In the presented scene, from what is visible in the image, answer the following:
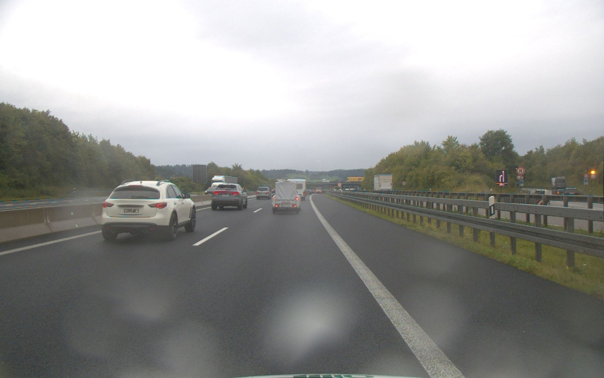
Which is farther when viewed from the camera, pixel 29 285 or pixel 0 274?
pixel 0 274

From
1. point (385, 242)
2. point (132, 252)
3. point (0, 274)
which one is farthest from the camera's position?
point (385, 242)

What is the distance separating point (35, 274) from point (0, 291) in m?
1.31

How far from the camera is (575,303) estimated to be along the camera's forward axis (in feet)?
22.7

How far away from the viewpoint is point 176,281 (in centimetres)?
828

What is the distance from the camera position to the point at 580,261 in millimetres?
11763

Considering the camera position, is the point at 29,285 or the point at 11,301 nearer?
the point at 11,301

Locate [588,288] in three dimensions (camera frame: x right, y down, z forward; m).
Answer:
(4.45, 1.55, 8.04)

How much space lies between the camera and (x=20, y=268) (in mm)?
9347

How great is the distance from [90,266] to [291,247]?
197 inches

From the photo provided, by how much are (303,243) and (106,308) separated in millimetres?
8005

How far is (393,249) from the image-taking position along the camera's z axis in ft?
42.5

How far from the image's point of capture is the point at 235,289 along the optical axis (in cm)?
769

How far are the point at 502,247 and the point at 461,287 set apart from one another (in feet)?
19.8

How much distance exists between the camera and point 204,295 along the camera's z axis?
7.23m

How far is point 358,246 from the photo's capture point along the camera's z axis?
1338 cm

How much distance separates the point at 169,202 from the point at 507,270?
8.86 m

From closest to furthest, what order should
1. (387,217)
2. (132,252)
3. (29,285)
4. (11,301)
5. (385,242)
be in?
(11,301) < (29,285) < (132,252) < (385,242) < (387,217)

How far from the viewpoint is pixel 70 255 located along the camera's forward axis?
36.6 feet

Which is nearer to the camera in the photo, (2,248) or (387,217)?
(2,248)

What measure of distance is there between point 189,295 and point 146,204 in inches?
260

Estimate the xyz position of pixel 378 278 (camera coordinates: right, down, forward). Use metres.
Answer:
(1.24, 1.52, 8.76)

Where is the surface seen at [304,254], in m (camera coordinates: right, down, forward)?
(-0.04, 1.47, 11.47)
